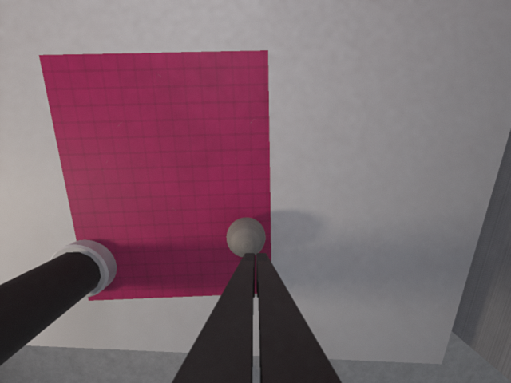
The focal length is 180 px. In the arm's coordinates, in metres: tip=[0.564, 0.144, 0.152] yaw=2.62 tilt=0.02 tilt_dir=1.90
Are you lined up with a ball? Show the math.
Ball: pixel (245, 236)
Spot straight below the gripper: (253, 202)
Gap right in the image ≈ -0.011 m
Gap up in the image ≈ -0.034 m
Image right, in the arm's axes = (cos(yaw), sin(yaw)) = (cos(2.62), sin(2.62)) = (-0.867, 0.498)
Image up, in the arm's axes = (-sin(yaw), cos(yaw)) = (-0.498, -0.867)
Move = gap right × image right + gap up × image up = -0.011 × (-0.867, 0.498) + (-0.034) × (-0.498, -0.867) = (0.026, 0.024) m
Goal = tip + move = (0.564, 0.144) + (0.026, 0.024) = (0.590, 0.168) m
Distance to move = √(0.026² + 0.024²) = 0.035 m
Lined up (within 0.02 m)? 0.035 ≥ 0.02, so no
